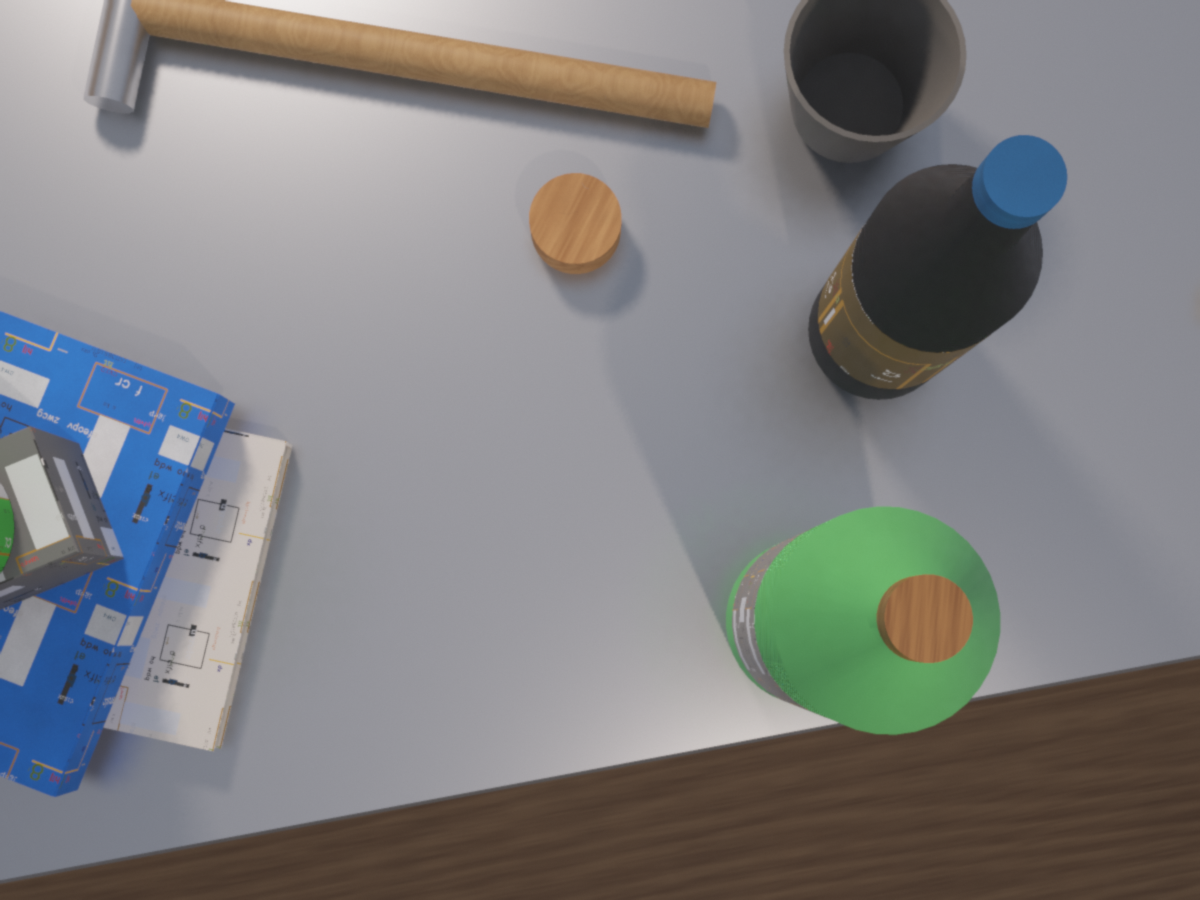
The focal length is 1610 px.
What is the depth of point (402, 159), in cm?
88.3
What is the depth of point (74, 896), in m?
1.498
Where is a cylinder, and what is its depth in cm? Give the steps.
Pixel: (575, 223)
Edges: (575, 173), (575, 273)
Apparent span = 273 - 173 = 100 px
Real span ≈ 5.3 cm
Depth = focal length · real span / apparent span = 1610 · 5.3 / 100 = 85.3 cm
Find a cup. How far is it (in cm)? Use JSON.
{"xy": [870, 72], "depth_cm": 88.4}
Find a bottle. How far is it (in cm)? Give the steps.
Pixel: (868, 620)
Edges: (826, 717), (909, 509)
Apparent span = √((909 - 826)² + (717 - 509)²) = 224 px
Real span ≈ 8.6 cm
Depth = focal length · real span / apparent span = 1610 · 8.6 / 224 = 61.8 cm
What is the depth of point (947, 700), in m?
0.606
